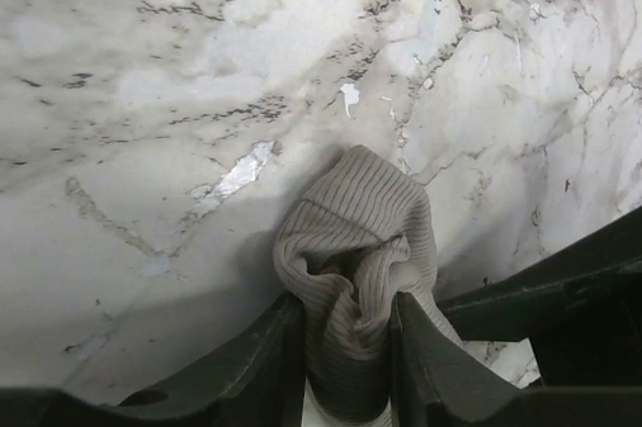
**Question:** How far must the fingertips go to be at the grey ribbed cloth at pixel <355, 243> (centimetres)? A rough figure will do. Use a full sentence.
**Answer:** From the end effector fingertips to the grey ribbed cloth at pixel <355, 243> it is 2 cm.

